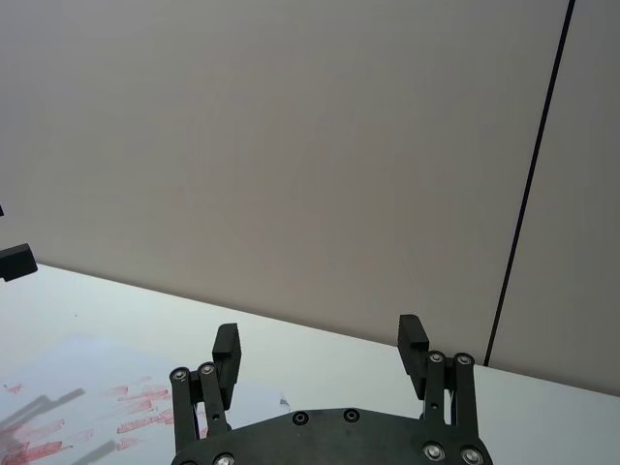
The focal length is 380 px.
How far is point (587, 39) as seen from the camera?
34.8cm

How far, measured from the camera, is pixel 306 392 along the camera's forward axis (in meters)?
0.393

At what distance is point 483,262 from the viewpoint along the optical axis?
433 mm

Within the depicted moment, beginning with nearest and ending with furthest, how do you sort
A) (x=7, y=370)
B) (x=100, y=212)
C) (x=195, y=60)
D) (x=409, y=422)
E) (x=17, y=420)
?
(x=409, y=422) → (x=17, y=420) → (x=7, y=370) → (x=195, y=60) → (x=100, y=212)

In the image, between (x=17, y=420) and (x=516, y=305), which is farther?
(x=516, y=305)

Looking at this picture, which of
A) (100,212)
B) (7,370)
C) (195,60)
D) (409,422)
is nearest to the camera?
(409,422)

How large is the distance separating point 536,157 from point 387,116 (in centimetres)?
15.9

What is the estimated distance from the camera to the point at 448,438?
96 mm

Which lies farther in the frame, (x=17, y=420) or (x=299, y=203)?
(x=299, y=203)

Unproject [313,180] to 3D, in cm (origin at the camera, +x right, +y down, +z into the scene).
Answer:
(0.2, -6.3, 46.5)

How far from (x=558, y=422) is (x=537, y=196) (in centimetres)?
23.0

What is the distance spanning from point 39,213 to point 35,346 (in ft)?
0.918

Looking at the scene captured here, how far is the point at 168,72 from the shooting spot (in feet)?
1.584

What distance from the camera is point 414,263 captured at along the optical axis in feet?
1.500

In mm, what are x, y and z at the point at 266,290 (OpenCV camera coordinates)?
(-62, 80, 527)

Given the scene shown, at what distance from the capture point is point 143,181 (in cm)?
53.9

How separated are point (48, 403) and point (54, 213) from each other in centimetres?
35.0

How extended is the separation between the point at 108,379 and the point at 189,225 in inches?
8.70

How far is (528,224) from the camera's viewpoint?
40.9 cm

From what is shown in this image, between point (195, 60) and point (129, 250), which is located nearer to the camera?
point (195, 60)

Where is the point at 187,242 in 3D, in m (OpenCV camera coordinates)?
(-0.178, 0.015, 0.545)

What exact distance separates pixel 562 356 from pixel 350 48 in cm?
42.4

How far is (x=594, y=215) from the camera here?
389mm
